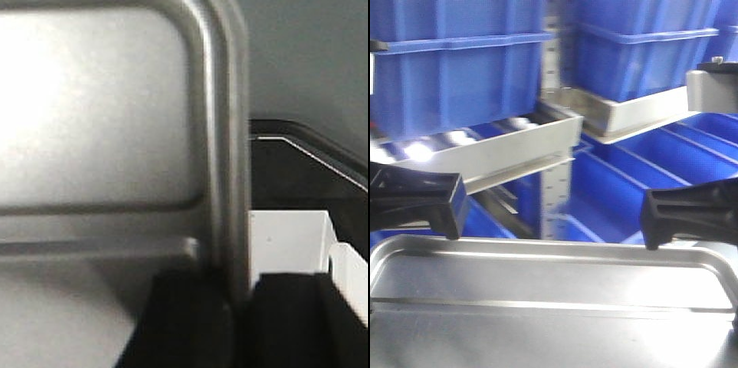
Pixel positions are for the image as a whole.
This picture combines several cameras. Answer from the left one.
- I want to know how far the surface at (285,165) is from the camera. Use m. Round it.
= 0.98
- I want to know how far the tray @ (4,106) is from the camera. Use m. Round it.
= 0.12
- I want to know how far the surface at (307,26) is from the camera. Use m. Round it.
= 0.90
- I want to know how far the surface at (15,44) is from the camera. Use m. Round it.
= 0.11
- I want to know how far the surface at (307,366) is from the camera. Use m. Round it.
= 0.09
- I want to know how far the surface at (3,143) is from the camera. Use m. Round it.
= 0.12
